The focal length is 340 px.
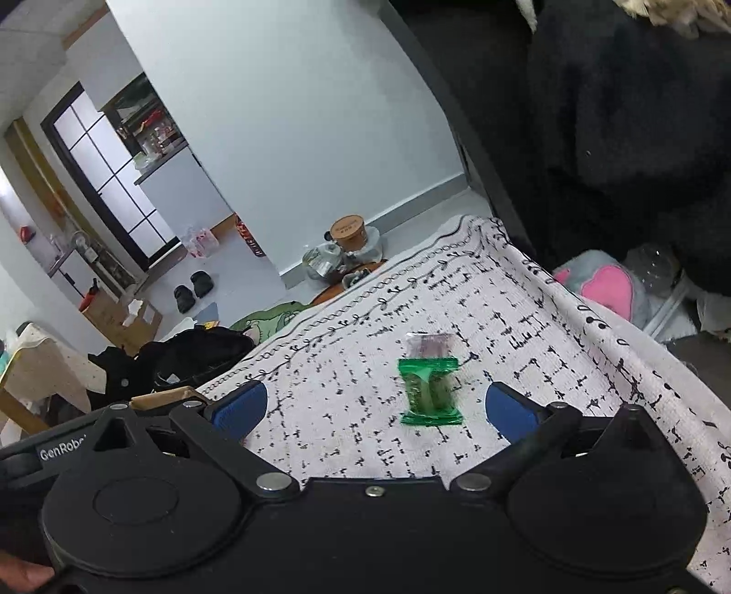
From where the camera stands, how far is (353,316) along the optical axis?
0.418m

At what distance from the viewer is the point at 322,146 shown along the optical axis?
1.194 meters

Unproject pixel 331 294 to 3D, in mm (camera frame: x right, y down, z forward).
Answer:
(-165, -26, 1288)

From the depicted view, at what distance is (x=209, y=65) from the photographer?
0.874m

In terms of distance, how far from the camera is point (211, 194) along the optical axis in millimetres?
2199

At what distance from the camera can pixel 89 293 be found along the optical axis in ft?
4.896

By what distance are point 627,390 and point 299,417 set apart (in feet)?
1.039

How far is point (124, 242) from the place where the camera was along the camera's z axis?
2539 millimetres

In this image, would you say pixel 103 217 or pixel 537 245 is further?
pixel 103 217

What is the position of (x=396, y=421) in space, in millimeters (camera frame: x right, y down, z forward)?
(19, 110, 299)

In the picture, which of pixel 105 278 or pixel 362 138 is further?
pixel 105 278

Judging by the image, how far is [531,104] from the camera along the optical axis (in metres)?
0.258

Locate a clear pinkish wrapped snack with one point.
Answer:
(430, 345)

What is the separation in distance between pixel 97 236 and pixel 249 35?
262.2 centimetres

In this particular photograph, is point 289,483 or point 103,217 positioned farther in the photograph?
point 103,217

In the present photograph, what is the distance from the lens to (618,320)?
0.225 m

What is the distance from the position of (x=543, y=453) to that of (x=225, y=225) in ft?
8.649

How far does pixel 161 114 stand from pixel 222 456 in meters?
2.995
